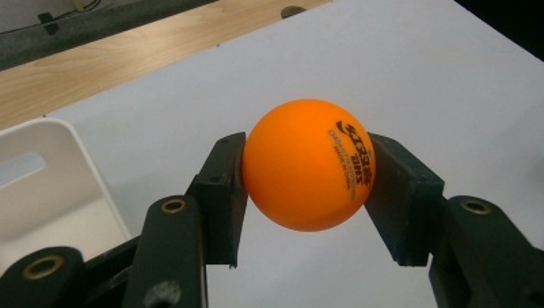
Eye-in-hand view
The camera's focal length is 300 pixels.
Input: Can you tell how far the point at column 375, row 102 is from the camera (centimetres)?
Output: Maybe 35.3 centimetres.
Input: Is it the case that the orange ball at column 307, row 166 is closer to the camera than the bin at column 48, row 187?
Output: Yes.
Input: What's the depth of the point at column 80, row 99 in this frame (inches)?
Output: About 13.0 inches from the camera.
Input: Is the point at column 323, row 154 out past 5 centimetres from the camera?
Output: Yes.
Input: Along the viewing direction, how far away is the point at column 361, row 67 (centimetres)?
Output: 38.0 centimetres or so.
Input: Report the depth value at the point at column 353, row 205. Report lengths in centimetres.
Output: The point at column 353, row 205 sits about 8.6 centimetres away.
